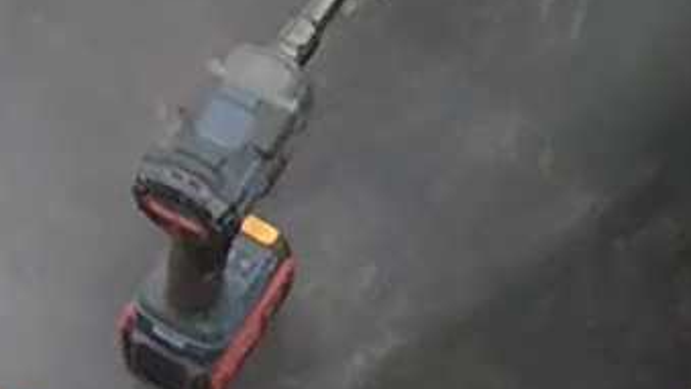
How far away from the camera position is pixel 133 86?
96.2 cm

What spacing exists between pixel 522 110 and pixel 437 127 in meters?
0.077

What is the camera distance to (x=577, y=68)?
1055mm

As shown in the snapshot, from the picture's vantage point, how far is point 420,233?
0.947 metres

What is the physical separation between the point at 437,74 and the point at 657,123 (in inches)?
7.28

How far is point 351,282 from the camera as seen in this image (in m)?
0.908

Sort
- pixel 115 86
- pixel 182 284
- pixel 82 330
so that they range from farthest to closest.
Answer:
pixel 115 86 > pixel 82 330 > pixel 182 284

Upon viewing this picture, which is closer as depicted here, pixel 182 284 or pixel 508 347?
pixel 182 284

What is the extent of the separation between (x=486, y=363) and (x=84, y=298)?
11.74 inches

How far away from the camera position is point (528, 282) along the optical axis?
93.7 cm

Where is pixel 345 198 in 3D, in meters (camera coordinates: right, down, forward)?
(0.000, 0.003, 0.949)

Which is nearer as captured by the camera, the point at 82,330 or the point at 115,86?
the point at 82,330

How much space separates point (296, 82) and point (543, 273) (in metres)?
0.336

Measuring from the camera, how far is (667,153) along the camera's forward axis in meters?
1.017

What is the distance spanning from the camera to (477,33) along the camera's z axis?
1053 millimetres

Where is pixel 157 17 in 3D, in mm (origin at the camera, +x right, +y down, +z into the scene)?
(-153, -144, 990)

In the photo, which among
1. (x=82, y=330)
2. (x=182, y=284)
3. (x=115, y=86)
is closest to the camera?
(x=182, y=284)

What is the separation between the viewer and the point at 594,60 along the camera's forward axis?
3.483 feet

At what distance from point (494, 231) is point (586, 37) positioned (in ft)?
0.704

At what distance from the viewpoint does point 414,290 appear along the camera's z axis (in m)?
0.918

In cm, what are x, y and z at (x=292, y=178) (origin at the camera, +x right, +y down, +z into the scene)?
(-4.2, -1.2, 94.5)

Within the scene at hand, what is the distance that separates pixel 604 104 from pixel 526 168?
0.097m
